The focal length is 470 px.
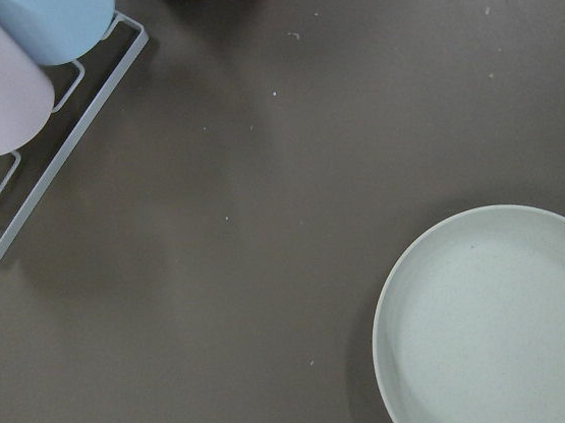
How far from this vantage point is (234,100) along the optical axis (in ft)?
1.313

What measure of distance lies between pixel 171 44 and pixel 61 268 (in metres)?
0.211

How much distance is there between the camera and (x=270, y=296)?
0.374 m

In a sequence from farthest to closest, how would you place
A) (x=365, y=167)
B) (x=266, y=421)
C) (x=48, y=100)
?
(x=365, y=167) → (x=266, y=421) → (x=48, y=100)

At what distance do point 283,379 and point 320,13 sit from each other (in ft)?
1.005

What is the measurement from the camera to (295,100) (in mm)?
398

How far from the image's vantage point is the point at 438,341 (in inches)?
14.20

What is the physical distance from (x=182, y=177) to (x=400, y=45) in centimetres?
21.6

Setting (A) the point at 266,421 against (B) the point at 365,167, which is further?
(B) the point at 365,167

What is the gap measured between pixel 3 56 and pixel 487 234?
0.349 m

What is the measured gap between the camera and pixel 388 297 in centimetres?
35.1

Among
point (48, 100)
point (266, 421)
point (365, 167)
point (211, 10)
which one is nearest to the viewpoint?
point (48, 100)

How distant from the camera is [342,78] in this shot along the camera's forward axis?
40.0 cm

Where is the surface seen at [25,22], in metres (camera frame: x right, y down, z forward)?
(-0.158, -0.116, 0.288)

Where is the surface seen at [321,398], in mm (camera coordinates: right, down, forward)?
(29, 142, 362)

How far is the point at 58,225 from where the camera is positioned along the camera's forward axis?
0.389 m

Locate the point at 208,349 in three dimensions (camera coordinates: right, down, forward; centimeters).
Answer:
(-5.8, 10.7, 36.9)

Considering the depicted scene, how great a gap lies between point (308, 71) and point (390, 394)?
262 mm

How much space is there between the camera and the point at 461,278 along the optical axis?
0.367m

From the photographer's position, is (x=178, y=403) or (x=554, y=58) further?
(x=554, y=58)

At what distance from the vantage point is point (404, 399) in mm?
347

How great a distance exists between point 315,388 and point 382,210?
14.8 cm

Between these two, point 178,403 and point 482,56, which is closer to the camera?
point 178,403
